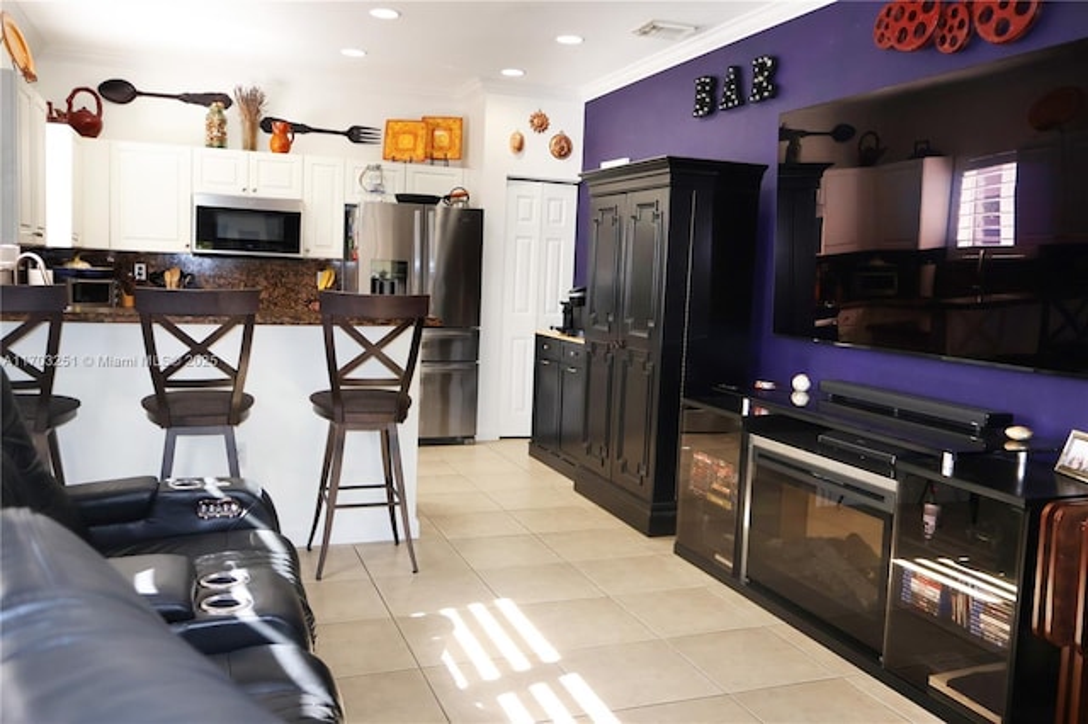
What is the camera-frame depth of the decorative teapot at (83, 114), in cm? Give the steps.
Opposite edges: (85, 87), (85, 137)
Actual size parallel to the image plane ~ 35.1 cm
Size in the image = 137 - 87 = 50 px
Focal length ~ 880 px
Depth = focal length * actual size / size in the image = 880 * 35.1 / 50 = 617.8 cm
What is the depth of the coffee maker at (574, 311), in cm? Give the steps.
Opposite edges: (574, 286), (572, 335)
Actual size parallel to the image plane ~ 33.5 cm
Size in the image = sqrt((574 - 572)**2 + (335 - 286)**2) = 49 px
Depth = focal length * actual size / size in the image = 880 * 33.5 / 49 = 601.6 cm
